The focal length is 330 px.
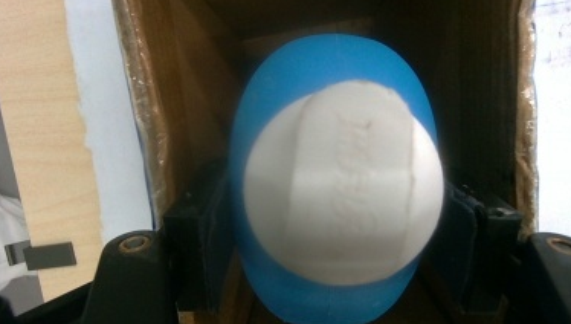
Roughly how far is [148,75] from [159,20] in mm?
21

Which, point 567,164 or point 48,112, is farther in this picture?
point 48,112

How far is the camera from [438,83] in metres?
0.130

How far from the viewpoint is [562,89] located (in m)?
0.228

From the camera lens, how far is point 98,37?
0.842 ft

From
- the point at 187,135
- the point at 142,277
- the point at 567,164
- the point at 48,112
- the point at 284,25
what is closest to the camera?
the point at 142,277

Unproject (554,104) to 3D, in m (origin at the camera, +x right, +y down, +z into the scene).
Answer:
(0.191, -0.041, 0.230)

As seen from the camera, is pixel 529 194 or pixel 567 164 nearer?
pixel 529 194

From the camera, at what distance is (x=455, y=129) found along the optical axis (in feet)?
0.344

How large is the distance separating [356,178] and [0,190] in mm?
1285

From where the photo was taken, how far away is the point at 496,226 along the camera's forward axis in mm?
70

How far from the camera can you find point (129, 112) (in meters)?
0.260

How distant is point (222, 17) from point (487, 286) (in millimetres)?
162

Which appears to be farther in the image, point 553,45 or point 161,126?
point 553,45

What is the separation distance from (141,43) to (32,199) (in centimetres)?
28.2

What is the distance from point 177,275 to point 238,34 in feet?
0.561

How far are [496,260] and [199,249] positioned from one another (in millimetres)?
67

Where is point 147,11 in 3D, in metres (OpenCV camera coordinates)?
(-0.037, -0.041, 0.091)

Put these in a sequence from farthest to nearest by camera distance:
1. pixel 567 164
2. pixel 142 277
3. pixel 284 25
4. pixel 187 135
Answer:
pixel 567 164 → pixel 284 25 → pixel 187 135 → pixel 142 277

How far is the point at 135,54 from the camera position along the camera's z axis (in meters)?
0.086

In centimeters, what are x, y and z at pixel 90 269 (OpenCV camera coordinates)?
(-17.2, 9.5, 29.4)

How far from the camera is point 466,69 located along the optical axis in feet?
0.351

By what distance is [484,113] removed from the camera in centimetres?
9.8
